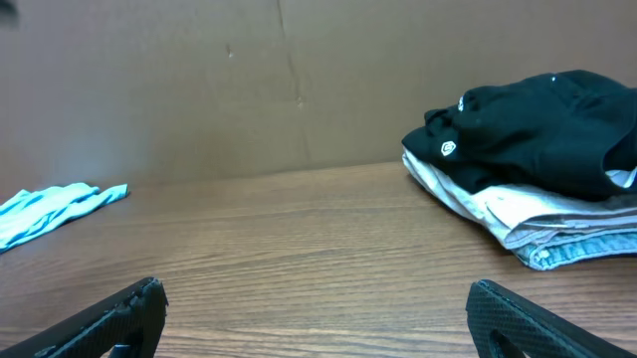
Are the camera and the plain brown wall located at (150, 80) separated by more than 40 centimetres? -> Yes
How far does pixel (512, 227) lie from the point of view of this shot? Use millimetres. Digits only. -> 306
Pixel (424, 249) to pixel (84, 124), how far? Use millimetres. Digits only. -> 690
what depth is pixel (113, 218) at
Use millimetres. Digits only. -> 593
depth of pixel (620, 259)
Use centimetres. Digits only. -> 32.4
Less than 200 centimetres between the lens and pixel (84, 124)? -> Yes
